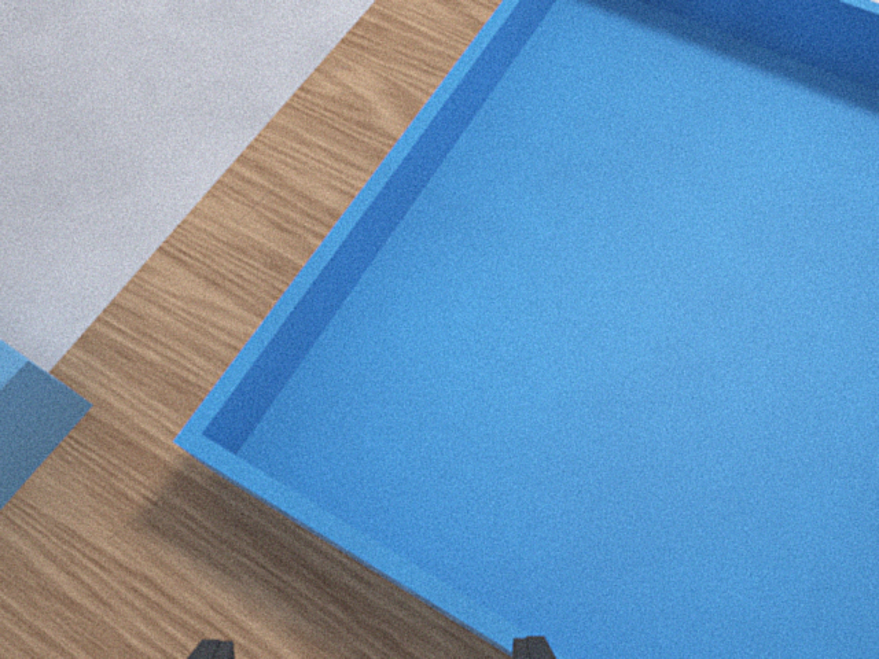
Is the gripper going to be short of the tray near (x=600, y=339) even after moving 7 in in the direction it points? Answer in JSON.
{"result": false}
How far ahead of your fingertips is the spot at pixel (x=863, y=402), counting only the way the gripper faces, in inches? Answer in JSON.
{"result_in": 3}
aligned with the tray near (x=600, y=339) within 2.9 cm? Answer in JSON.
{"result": false}
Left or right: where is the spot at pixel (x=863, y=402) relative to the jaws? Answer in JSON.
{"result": "right"}
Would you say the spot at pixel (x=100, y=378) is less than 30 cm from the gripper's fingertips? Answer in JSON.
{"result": true}
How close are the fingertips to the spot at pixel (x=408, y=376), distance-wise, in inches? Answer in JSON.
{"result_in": 4}
